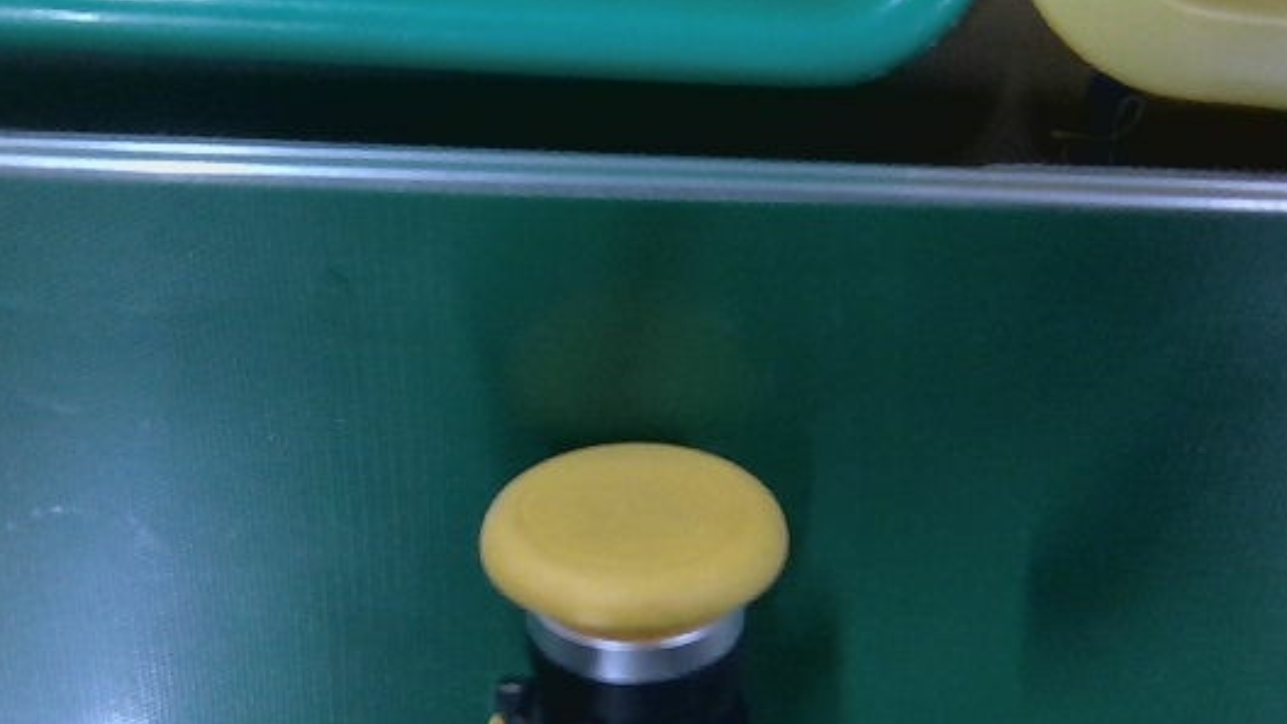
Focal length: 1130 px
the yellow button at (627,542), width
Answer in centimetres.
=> 3.7 cm
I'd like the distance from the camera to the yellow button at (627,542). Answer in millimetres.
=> 136 mm
